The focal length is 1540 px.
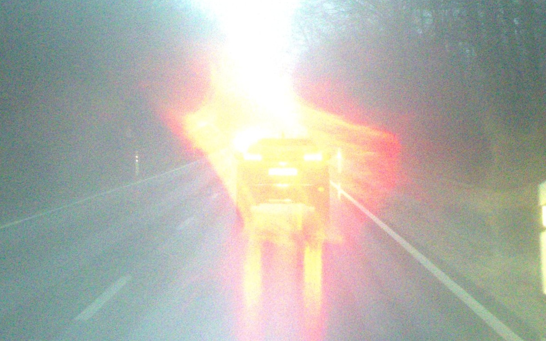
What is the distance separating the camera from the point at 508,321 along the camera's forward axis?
42.0 feet

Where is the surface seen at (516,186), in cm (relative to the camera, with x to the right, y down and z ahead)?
(230, 15, 1449)

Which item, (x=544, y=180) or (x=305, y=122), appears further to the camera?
(x=305, y=122)

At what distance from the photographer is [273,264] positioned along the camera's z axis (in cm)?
2773

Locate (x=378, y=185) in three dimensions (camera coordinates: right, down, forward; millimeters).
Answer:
(1893, 265, 27665)

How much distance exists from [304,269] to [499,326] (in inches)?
600

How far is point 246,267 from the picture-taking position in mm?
27613

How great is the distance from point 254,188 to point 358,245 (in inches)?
83.6

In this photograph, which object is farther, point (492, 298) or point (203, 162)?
point (203, 162)

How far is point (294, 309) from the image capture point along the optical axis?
90.5 feet

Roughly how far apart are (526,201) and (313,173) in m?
13.4

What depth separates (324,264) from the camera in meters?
27.6

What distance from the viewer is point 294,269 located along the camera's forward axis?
27706 mm

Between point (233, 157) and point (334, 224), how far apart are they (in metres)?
2.19

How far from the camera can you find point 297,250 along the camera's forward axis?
2769 centimetres

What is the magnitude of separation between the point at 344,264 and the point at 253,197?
2016 mm

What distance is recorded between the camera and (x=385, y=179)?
27689 millimetres

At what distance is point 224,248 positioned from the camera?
90.8ft

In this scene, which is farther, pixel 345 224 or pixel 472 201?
pixel 345 224

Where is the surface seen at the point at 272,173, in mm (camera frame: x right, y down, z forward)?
(-5, 47, 27652)

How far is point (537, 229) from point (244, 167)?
1368 centimetres
